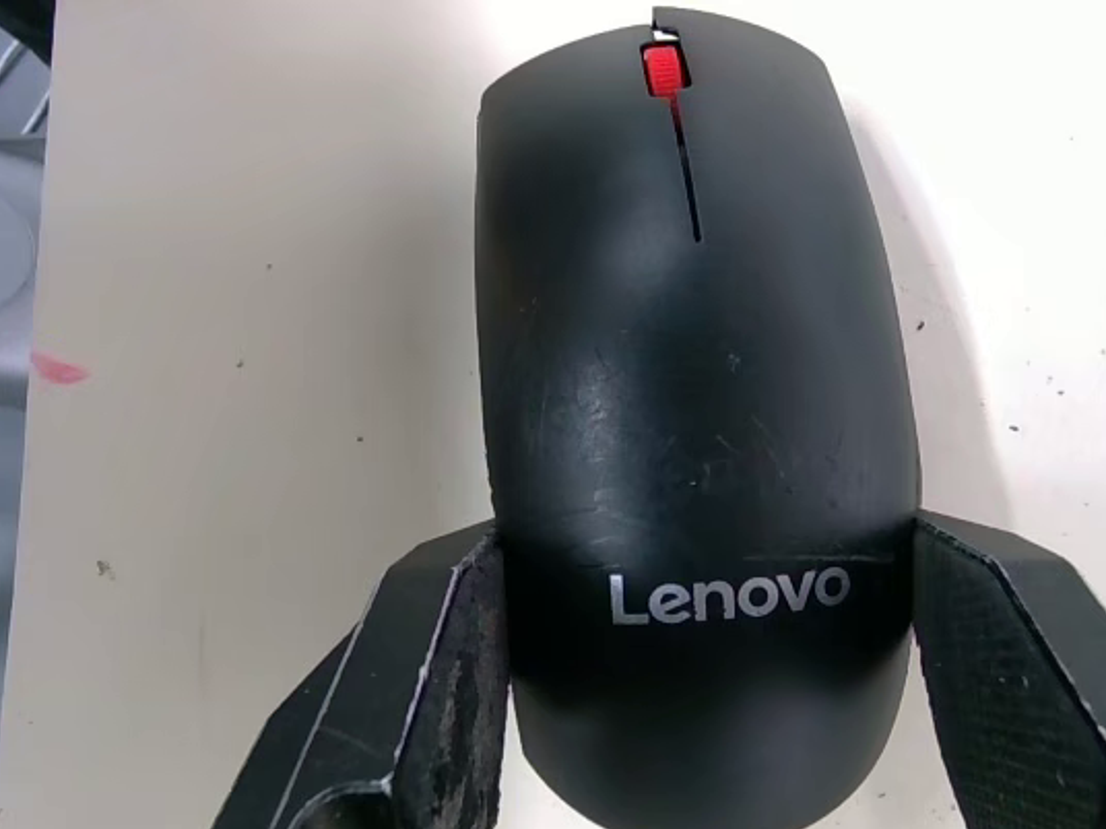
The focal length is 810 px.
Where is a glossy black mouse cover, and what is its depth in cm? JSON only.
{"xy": [702, 432], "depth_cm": 8.7}
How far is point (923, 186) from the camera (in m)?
0.135
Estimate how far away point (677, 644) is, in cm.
8.4
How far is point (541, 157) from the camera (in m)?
0.103
